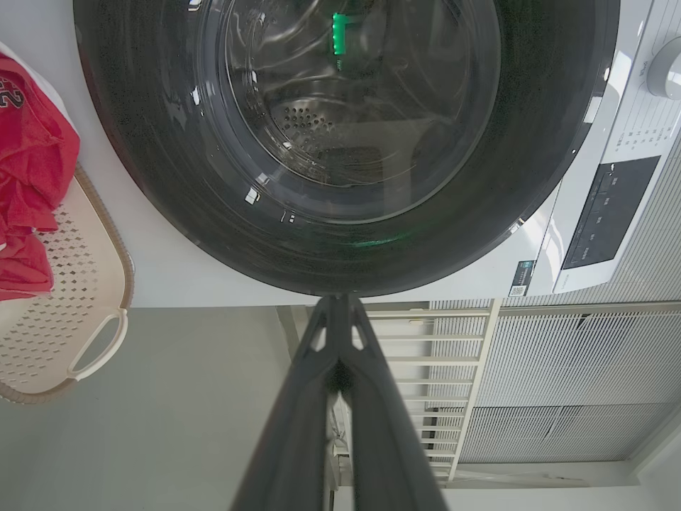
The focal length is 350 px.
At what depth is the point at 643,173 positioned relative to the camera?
1.340 ft

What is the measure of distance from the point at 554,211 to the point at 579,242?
7.4cm

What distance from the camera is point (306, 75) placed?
376 millimetres

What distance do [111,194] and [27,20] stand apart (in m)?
0.191

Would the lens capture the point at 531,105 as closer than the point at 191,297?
Yes

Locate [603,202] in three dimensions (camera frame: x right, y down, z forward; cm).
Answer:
(33.0, -6.6, 42.7)

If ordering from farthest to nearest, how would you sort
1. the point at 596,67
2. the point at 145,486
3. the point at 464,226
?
the point at 145,486, the point at 464,226, the point at 596,67

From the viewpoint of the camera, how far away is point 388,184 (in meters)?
0.413

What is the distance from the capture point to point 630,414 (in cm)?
222.9

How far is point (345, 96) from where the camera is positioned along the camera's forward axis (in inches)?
15.09

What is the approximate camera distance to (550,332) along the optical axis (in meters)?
1.813

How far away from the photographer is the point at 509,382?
6.906 feet

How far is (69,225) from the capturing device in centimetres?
42.9

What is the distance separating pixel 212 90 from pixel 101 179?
0.593 feet

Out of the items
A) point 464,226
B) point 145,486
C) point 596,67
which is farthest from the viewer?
point 145,486

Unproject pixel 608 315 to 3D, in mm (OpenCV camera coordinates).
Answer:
(1339, 300, 1705)

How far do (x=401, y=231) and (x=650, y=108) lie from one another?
0.300 m

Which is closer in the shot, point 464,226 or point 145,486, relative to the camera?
point 464,226

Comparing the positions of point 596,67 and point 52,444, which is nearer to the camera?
point 596,67

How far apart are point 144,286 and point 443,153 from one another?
45.7cm

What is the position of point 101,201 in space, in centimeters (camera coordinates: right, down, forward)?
(-30.1, -6.8, 42.6)

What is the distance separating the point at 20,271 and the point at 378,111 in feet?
1.486

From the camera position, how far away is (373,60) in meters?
0.359
